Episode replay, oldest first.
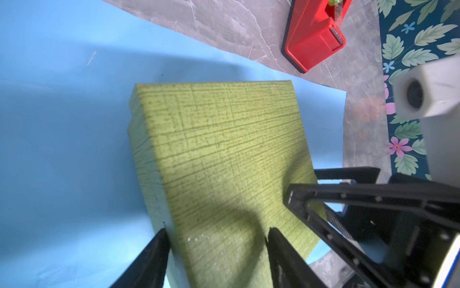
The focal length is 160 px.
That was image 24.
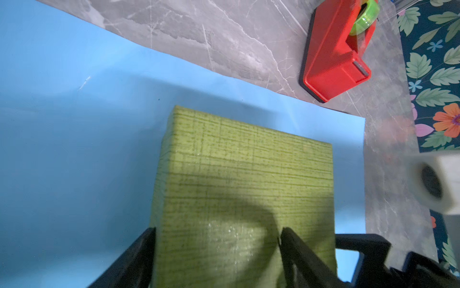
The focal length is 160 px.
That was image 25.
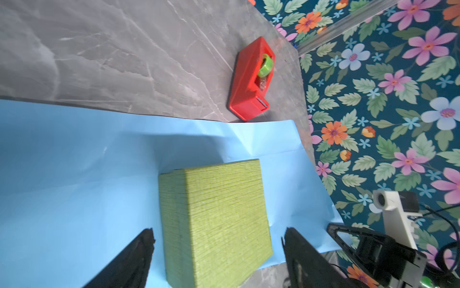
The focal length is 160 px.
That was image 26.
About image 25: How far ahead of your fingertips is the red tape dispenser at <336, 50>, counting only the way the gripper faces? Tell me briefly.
Something like 180 millimeters.
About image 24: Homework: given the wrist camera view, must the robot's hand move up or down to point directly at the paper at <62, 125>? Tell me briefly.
Needs to go up.
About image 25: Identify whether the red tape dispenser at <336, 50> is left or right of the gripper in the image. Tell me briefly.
Right, as far as I can tell.
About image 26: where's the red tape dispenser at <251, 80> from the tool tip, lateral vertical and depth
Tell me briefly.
63 millimeters right, 53 millimeters up and 268 millimeters forward, gripper frame.
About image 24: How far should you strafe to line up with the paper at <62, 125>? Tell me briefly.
Just about 117 millimeters left.
